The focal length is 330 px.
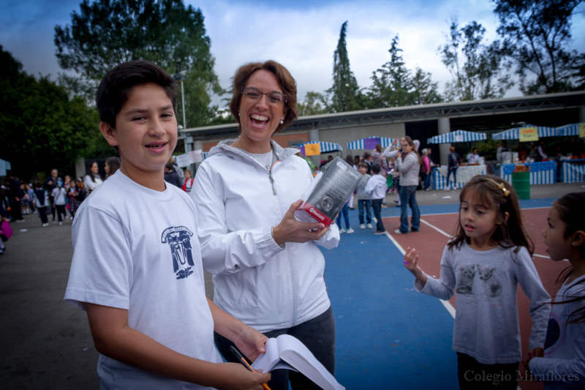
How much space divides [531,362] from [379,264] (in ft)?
13.3

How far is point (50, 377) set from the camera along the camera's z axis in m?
3.13

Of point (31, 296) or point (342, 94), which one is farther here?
point (342, 94)

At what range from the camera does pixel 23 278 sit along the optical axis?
620cm

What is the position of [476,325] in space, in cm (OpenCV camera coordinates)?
(123, 87, 218)

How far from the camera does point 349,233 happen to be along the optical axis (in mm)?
8461

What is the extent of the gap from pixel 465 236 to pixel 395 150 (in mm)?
7882

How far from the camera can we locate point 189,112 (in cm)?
3566

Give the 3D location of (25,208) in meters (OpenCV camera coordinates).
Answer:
(-17.86, 0.88, 21.78)

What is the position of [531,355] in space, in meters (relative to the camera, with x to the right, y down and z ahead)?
(1.41, 0.95, 1.92)

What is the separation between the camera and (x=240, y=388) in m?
1.07

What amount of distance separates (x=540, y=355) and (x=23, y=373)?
14.4 ft

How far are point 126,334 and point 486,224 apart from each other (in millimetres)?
2234

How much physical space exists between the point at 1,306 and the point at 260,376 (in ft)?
18.7

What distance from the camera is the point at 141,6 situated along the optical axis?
3359 centimetres

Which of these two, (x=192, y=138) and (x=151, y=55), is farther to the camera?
(x=151, y=55)

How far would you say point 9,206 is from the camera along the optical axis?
15969 mm

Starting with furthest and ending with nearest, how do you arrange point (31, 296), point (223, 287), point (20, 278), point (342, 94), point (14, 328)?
point (342, 94) → point (20, 278) → point (31, 296) → point (14, 328) → point (223, 287)

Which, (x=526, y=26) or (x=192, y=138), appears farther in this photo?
(x=526, y=26)

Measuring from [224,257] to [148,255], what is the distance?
461 millimetres

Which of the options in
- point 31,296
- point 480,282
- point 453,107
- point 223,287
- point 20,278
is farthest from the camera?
point 453,107

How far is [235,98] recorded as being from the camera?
1.96m

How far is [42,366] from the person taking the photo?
3.31m
